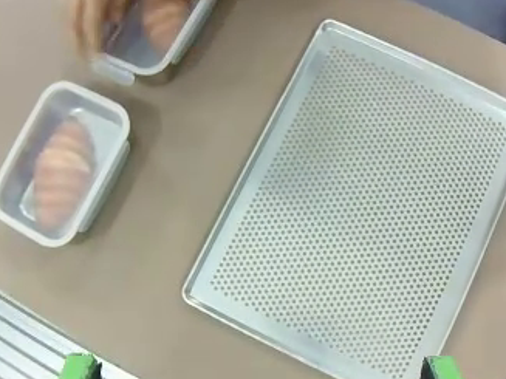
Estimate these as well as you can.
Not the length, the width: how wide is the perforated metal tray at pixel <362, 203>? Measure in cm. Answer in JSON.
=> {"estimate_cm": 31.0}
